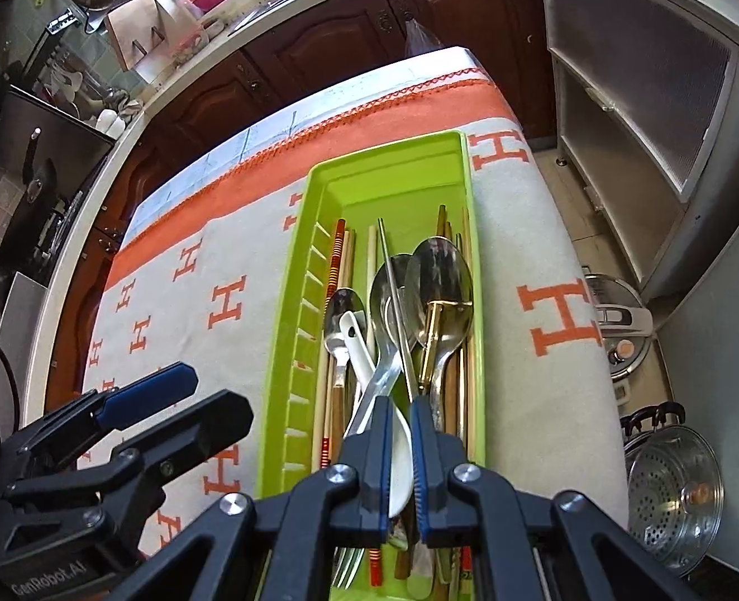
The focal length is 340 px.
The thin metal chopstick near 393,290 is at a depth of 205 mm.
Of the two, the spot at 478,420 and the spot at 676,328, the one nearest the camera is the spot at 478,420.
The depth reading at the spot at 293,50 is 674 mm.
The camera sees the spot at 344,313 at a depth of 213 mm.
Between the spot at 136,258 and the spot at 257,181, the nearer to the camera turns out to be the spot at 257,181.
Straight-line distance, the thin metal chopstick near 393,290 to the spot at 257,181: 253 mm.
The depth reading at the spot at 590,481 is 129 mm.
